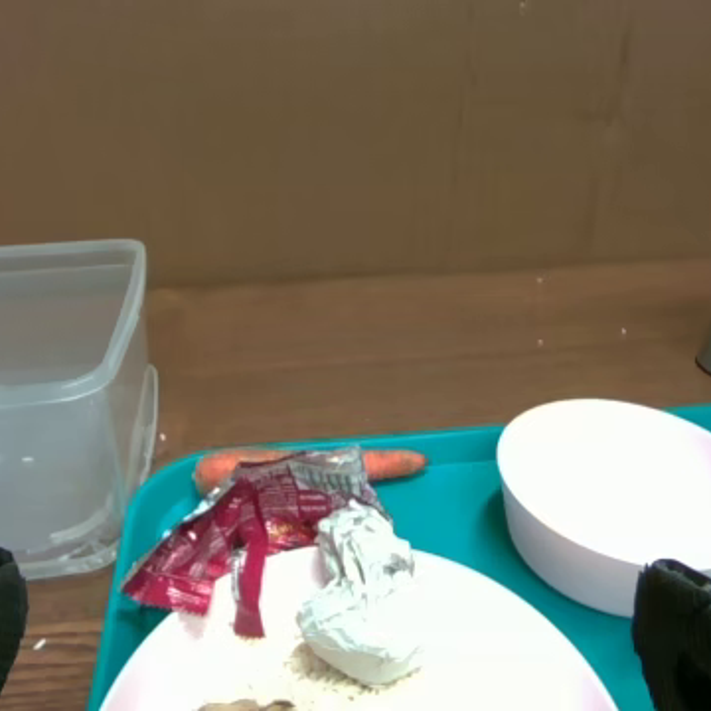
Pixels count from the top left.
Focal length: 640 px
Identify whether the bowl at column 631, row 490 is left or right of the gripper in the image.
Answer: right
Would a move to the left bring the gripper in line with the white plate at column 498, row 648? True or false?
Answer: false
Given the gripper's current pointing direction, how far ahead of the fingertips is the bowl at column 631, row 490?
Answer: roughly 0.201 m
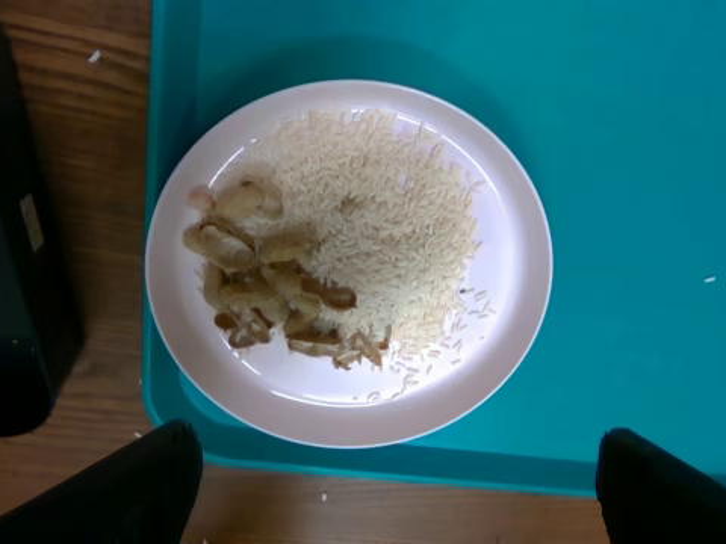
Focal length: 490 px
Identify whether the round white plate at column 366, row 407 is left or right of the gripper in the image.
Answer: left
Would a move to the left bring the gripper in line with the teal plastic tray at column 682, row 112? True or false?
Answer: false
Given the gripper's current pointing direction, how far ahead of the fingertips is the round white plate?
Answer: roughly 0.141 m
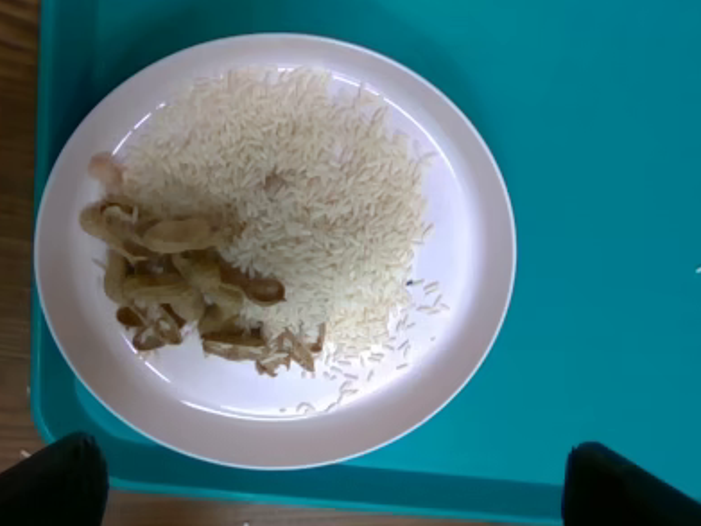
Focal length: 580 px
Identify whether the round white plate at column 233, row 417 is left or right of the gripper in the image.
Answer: left
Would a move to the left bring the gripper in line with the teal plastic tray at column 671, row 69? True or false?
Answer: false
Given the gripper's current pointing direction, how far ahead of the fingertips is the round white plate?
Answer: roughly 0.138 m
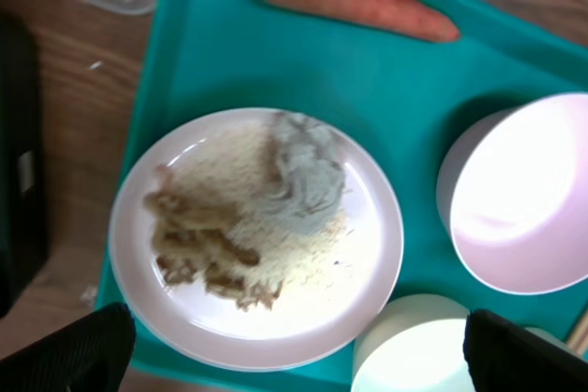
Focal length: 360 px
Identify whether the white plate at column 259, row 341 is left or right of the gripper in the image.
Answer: left
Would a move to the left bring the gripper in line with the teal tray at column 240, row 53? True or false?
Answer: true
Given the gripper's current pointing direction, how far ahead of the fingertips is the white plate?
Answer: roughly 0.118 m
